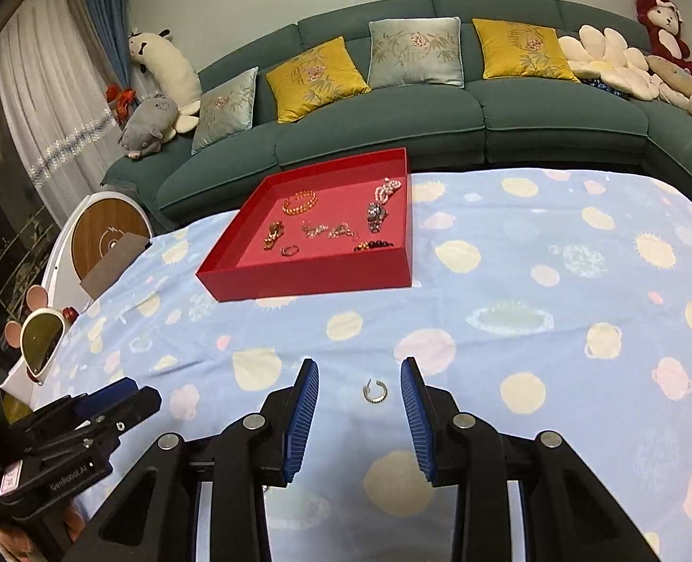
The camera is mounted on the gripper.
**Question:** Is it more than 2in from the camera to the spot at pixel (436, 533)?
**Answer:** Yes.

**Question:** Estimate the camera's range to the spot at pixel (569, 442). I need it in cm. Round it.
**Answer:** 13

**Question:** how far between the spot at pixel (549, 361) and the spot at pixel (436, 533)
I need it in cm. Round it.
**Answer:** 14

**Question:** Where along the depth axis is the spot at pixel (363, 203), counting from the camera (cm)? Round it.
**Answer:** 40

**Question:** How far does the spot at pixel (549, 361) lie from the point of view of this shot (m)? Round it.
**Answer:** 0.17

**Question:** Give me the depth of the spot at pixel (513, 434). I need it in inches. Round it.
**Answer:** 6

